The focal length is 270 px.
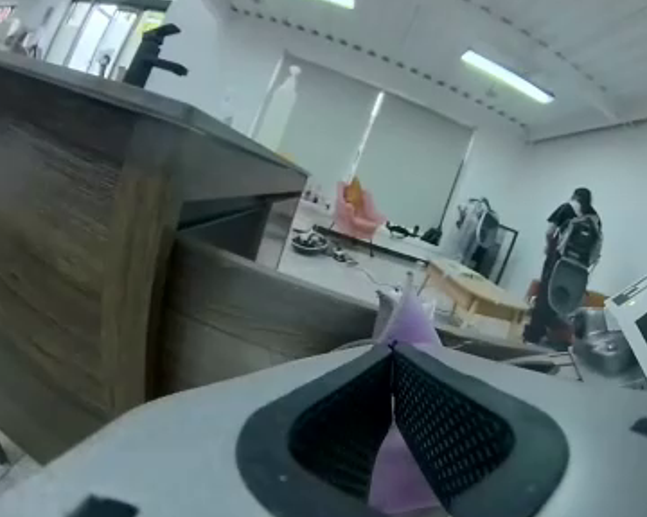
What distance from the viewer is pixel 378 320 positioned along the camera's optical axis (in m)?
0.21

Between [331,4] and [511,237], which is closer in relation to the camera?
[331,4]

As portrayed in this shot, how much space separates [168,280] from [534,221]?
4482 mm

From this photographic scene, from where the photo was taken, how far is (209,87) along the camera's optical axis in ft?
12.35

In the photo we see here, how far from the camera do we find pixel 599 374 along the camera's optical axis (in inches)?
3.79

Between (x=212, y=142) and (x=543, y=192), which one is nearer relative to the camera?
(x=212, y=142)

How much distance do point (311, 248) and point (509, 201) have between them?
3.61 metres

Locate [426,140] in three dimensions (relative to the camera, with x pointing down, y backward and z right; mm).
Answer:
(-1907, -3917, 1644)

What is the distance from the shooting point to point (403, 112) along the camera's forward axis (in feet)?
12.51

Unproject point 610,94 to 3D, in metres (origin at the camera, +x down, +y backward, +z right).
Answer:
(-1.765, -1.628, 3.176)

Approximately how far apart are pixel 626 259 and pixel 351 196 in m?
3.40

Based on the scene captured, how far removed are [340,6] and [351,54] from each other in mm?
1050

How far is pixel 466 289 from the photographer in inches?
57.84

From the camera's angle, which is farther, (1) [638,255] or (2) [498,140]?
(2) [498,140]

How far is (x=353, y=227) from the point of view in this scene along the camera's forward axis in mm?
3506

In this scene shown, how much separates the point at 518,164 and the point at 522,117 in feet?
2.78

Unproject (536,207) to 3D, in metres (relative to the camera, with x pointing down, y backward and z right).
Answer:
(-0.682, -3.265, 3.184)

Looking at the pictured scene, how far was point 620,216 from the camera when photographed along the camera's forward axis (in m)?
1.84

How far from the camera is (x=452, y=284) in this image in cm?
163.3

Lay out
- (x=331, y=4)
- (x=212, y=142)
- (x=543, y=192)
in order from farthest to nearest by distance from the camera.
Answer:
(x=543, y=192)
(x=331, y=4)
(x=212, y=142)

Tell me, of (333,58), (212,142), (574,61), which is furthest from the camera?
(333,58)

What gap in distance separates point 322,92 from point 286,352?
14.680ft

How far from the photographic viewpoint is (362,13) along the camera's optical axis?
2.50 meters
